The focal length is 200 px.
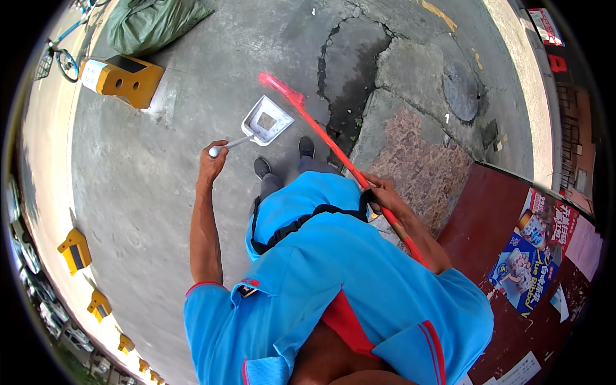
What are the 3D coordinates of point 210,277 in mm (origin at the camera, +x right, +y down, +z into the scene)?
(-198, 182, 338)

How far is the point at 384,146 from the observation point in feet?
4.11

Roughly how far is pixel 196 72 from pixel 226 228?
119.3cm

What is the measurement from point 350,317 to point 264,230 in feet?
1.05

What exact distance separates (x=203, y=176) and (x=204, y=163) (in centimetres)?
4.0

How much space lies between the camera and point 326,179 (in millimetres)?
526

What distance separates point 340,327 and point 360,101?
1.35 metres

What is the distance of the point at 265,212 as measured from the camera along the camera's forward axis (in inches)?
19.78

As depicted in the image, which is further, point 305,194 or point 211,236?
point 305,194

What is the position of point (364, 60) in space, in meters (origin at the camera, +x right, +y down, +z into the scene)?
(0.405, -0.904, 1.146)

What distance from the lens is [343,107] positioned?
1.24 meters

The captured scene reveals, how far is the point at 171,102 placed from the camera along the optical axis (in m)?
1.08

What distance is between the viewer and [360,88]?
3.965 feet

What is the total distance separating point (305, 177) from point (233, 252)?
1.19m

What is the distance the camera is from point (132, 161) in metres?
1.14

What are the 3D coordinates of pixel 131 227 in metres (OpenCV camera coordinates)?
(-1.697, 0.377, 1.312)

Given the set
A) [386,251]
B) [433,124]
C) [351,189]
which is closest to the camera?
[386,251]

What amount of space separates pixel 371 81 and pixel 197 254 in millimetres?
1420

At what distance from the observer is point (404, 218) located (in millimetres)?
438

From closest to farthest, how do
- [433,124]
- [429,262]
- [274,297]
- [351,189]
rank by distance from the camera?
[274,297], [429,262], [351,189], [433,124]

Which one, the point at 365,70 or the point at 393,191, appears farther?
the point at 365,70

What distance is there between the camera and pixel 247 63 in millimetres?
1067

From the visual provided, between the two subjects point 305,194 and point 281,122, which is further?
point 281,122
